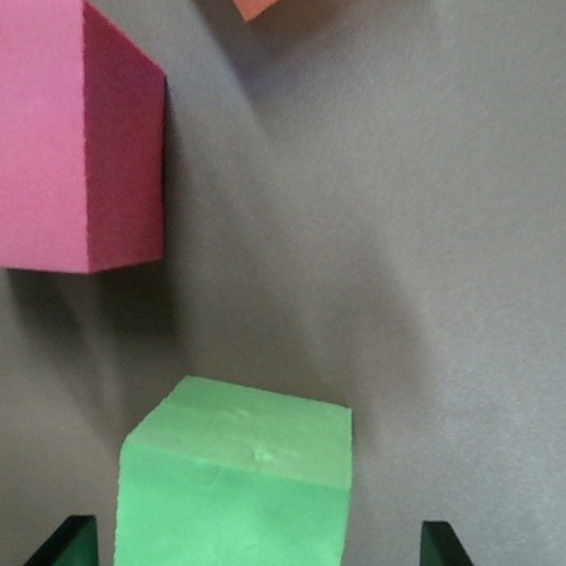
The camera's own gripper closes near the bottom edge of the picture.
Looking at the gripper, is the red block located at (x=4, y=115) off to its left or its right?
left

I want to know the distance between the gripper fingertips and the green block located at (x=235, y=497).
~37 millimeters

